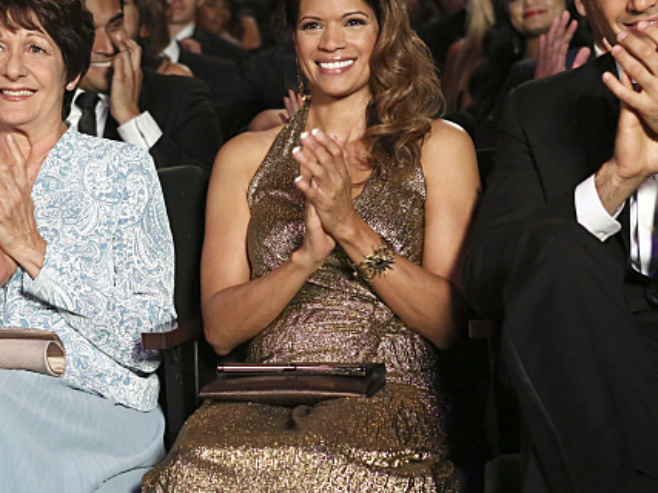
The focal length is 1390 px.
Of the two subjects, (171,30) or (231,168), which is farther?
(171,30)

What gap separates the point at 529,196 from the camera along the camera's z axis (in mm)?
2591

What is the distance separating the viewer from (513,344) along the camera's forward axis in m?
2.13

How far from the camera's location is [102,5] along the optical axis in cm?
417

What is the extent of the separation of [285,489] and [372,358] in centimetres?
46

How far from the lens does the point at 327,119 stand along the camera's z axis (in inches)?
119

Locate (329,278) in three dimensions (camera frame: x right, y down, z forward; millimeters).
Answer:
(0, 65, 2851)

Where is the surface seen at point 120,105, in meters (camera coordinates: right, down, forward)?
(-0.63, -0.43, 4.16)

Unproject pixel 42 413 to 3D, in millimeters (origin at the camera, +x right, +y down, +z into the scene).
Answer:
(-550, 322, 2638)

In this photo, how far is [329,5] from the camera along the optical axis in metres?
2.94

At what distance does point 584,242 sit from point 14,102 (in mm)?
1389

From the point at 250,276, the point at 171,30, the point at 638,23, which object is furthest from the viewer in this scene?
the point at 171,30

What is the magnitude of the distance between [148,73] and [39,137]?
52.5 inches

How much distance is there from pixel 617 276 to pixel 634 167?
292mm

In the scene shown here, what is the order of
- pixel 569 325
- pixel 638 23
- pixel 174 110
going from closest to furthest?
pixel 569 325 < pixel 638 23 < pixel 174 110

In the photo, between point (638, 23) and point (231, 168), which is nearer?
point (638, 23)

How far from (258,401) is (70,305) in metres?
0.45

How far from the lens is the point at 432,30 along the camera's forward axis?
5605 millimetres

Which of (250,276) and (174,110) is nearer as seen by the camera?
(250,276)

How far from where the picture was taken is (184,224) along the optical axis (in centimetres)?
309

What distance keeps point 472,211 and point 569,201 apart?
0.43m

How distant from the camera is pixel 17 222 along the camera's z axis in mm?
2750

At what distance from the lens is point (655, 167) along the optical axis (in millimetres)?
2355
